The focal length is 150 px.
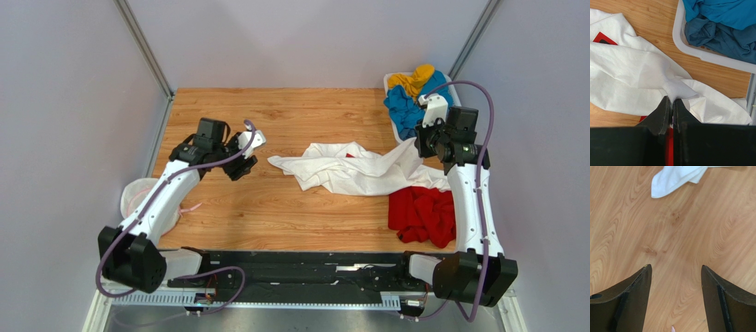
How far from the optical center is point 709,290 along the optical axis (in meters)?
0.11

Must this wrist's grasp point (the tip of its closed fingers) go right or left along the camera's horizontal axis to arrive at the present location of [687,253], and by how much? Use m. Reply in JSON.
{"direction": "right", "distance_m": 0.027}

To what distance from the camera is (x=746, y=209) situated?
272 mm

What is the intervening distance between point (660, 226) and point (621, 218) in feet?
0.29

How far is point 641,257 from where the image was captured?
0.33 metres

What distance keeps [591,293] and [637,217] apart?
21.8 centimetres

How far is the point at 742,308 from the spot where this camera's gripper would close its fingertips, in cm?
9.7

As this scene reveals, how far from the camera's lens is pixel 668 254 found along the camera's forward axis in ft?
1.03

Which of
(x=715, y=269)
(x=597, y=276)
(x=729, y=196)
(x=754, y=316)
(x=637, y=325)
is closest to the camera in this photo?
(x=754, y=316)

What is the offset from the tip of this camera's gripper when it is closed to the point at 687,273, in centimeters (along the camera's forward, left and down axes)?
(16.1, -2.7, 3.0)

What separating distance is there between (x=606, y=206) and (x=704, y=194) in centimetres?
21.0

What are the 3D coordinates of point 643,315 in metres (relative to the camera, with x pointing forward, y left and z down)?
(0.115, 0.023, 0.051)

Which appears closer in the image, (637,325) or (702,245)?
(637,325)

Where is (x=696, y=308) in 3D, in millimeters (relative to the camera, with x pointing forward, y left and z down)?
(315, -50, 127)

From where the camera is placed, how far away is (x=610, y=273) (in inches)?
13.60

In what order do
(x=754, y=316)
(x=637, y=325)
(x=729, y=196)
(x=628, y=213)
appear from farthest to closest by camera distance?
(x=628, y=213)
(x=729, y=196)
(x=637, y=325)
(x=754, y=316)

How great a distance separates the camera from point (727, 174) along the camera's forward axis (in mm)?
272

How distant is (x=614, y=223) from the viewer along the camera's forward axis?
1.077ft

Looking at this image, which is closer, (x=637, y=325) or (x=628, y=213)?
(x=637, y=325)

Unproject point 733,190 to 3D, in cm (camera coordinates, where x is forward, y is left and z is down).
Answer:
(27.3, -11.1, -10.9)

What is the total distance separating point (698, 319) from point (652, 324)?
104mm

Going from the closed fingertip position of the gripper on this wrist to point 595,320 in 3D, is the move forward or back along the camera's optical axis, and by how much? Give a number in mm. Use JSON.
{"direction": "back", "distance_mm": 97}

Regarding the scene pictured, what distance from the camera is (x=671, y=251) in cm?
31.1

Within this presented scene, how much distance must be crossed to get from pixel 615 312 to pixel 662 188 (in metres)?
0.27

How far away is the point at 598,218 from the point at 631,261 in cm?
11.9

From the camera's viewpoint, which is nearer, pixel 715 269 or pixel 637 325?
pixel 637 325

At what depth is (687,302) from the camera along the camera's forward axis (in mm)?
317
